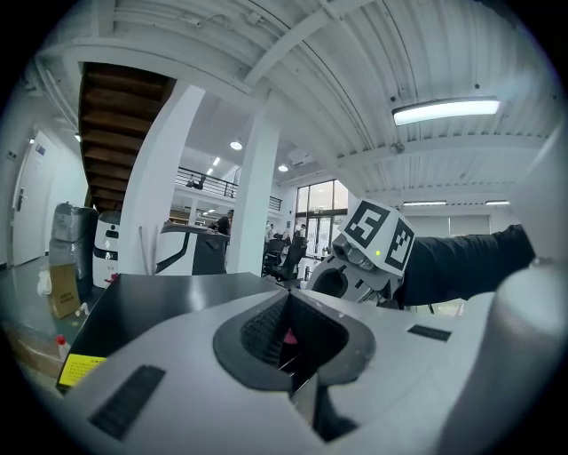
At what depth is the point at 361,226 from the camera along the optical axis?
153mm

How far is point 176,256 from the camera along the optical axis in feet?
3.339

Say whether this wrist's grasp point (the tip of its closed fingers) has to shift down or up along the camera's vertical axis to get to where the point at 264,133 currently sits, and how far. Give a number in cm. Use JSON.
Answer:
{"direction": "up", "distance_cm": 90.1}

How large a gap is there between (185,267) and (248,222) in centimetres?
78.3

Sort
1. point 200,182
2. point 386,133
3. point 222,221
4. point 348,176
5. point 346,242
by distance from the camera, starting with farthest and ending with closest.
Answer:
point 200,182
point 222,221
point 348,176
point 386,133
point 346,242

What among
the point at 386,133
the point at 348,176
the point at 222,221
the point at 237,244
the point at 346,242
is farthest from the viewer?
the point at 222,221

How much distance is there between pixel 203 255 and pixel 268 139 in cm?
129.0

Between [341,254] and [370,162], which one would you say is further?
[370,162]

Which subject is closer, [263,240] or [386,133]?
[263,240]

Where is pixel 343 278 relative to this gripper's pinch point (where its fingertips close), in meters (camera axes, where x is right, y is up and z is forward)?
(0.072, -0.025, 0.066)

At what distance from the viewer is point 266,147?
113.3 cm

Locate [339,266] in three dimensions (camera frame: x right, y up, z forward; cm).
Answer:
(7.8, -6.4, 18.7)

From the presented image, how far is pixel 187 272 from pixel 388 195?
4.407 metres

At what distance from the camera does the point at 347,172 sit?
248.9cm

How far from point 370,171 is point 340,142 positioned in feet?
3.650

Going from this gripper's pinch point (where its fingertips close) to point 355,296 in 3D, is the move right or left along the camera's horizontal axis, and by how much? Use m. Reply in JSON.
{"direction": "right", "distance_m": 0.077}

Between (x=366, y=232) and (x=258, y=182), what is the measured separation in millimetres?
1060

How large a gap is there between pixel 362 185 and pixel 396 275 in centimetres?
369.8

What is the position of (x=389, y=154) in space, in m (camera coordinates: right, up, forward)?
(1.560, 1.061, 1.622)

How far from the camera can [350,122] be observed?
1.441 meters

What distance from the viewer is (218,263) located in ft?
4.170

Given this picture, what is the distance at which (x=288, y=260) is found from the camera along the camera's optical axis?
2.232 m

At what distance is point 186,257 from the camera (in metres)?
1.074

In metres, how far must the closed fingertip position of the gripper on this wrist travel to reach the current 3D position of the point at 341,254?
0.098

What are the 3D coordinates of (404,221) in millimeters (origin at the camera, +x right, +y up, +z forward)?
(128, 2, 119)

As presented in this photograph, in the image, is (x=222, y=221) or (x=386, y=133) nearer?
(x=386, y=133)

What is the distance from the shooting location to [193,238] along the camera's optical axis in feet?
3.696
